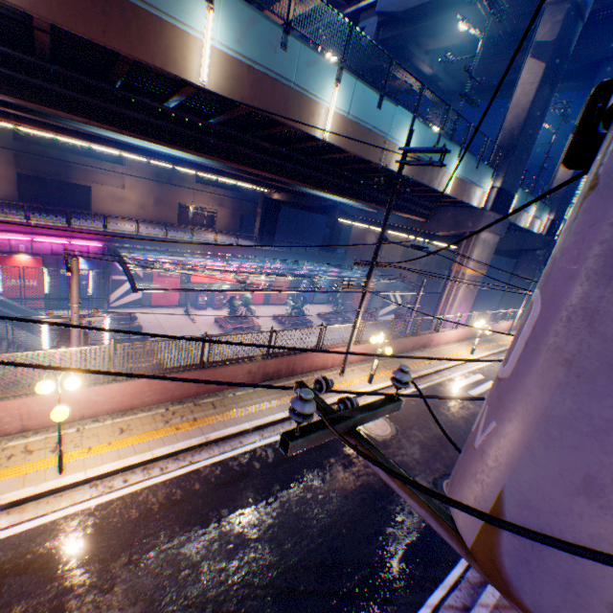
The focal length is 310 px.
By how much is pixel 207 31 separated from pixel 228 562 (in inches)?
518

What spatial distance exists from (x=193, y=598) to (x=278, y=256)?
3462cm

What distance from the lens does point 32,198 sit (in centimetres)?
3934

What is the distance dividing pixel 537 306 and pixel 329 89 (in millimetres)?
13313

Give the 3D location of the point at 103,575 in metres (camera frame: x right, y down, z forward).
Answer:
(-3.59, 4.76, 5.43)

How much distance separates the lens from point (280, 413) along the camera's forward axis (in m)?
10.4

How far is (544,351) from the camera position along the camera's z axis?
3.08ft

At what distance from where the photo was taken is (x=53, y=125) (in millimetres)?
21641

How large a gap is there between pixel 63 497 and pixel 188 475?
8.15 ft

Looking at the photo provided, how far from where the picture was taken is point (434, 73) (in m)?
33.5

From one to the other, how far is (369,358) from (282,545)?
10.3 m

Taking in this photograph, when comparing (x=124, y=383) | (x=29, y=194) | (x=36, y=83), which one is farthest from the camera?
(x=29, y=194)

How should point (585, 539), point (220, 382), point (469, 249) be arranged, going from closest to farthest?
point (585, 539), point (220, 382), point (469, 249)

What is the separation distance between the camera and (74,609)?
4.94 m

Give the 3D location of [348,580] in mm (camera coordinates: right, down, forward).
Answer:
(842, 5543, 6191)

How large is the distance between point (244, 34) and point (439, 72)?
3449 centimetres

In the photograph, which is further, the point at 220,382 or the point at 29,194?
the point at 29,194

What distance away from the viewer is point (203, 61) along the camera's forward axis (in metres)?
8.84

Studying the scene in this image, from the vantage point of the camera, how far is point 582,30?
25.4 metres

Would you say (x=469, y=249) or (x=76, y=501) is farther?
(x=469, y=249)

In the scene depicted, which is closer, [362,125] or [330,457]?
[330,457]

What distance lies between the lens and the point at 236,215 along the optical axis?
54.4 meters

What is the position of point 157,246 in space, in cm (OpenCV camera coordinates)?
(-1424, -573, 2931)
